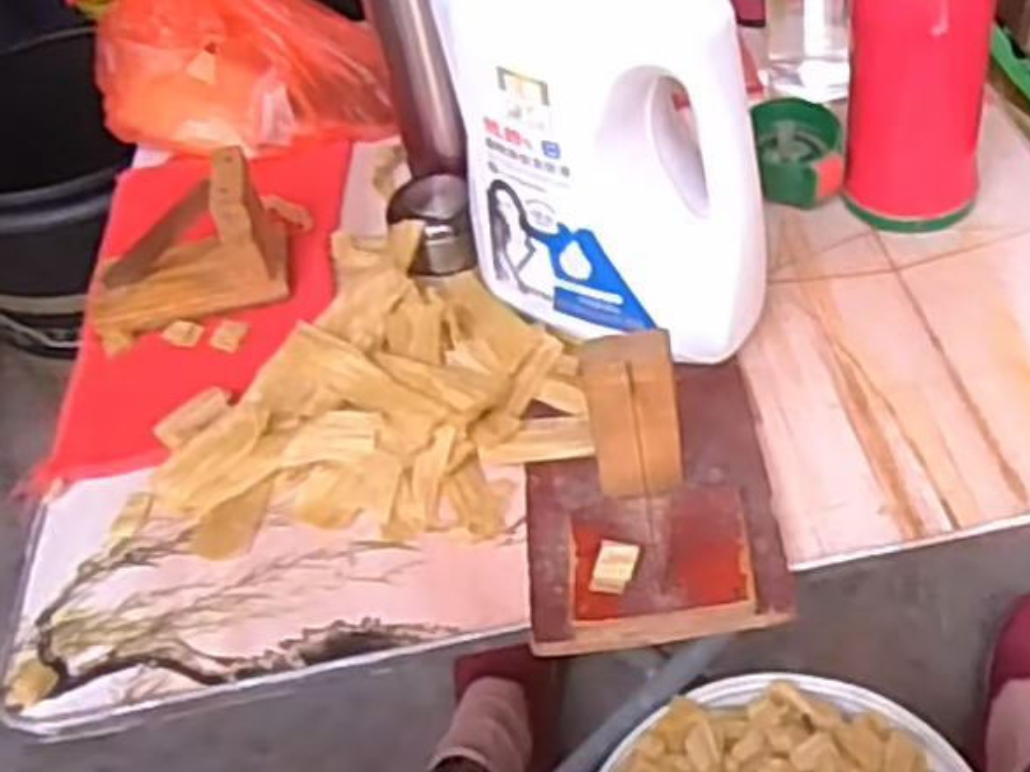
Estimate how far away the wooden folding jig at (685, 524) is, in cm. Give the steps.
Endpoints: (659, 355), (659, 646)
Actual size ≈ 13.3 cm
Size in the image = 646 − 355 = 291 px
Focal length ≈ 1190 px
Distance from the camera = focal length × actual size / size in the image = 1190 × 13.3 / 291 = 54.4 cm
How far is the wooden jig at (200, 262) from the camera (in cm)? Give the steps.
Endpoints: (109, 351), (264, 198)
Actual size ≈ 12.7 cm
Size in the image = √((264 − 109)² + (351 − 198)²) = 218 px
Distance from the camera = focal length × actual size / size in the image = 1190 × 12.7 / 218 = 69.3 cm
